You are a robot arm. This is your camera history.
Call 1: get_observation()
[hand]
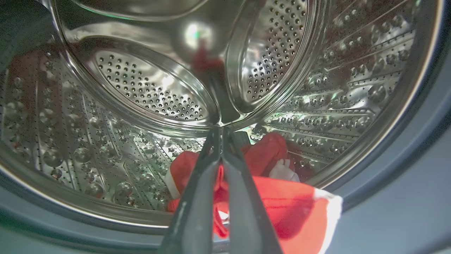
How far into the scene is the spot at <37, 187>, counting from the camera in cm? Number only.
12.8
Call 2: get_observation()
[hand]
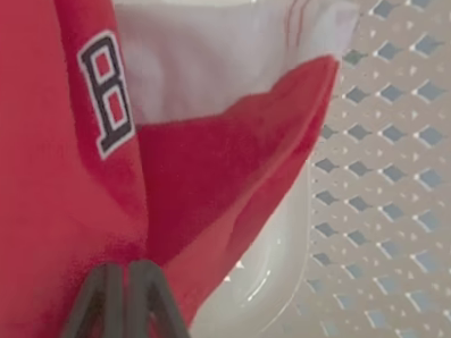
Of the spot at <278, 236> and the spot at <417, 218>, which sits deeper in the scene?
spot at <278, 236>
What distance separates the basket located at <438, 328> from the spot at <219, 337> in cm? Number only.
8.7
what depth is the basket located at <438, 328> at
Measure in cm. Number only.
19.1
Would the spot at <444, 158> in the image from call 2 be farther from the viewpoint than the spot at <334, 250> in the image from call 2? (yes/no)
no
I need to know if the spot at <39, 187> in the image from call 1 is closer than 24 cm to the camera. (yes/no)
yes
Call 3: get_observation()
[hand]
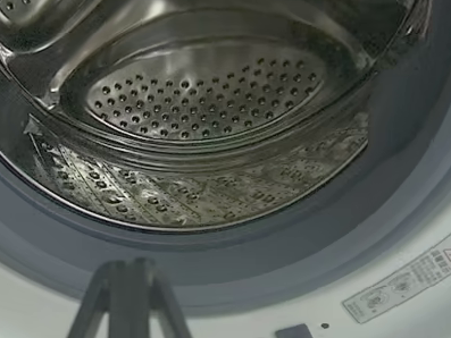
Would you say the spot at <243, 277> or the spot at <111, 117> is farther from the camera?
spot at <111, 117>
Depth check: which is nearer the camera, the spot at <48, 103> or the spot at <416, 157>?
spot at <416, 157>
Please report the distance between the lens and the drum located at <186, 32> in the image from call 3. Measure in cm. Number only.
69.4
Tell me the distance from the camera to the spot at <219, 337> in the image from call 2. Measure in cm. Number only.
23.6
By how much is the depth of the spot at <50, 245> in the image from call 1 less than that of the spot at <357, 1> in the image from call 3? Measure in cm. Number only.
54.5
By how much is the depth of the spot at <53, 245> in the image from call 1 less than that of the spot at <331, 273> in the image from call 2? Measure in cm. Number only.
11.4
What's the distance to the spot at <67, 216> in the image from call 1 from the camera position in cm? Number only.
14.0
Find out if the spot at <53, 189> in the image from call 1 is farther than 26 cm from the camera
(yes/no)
no
